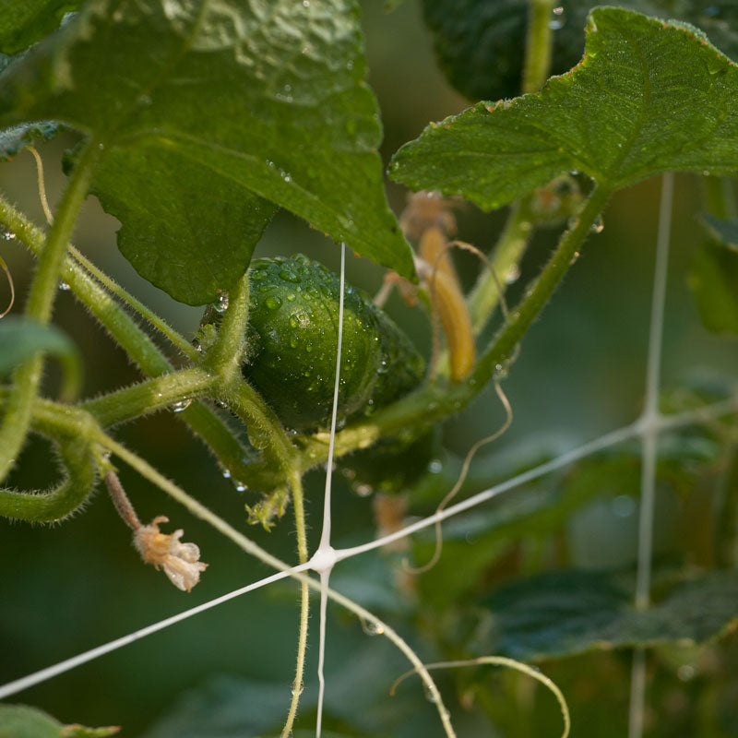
Width across the hairy stem at (149, 396), please. -> approximately 0.7 cm
the small green cucumber at (315, 345) how wide -> approximately 3.5 cm
What's the depth to the small green cucumber at (315, 345)? -> approximately 35.3 cm
Can you tell how far the hairy stem at (149, 396) is from the camera? -> approximately 32.1 cm
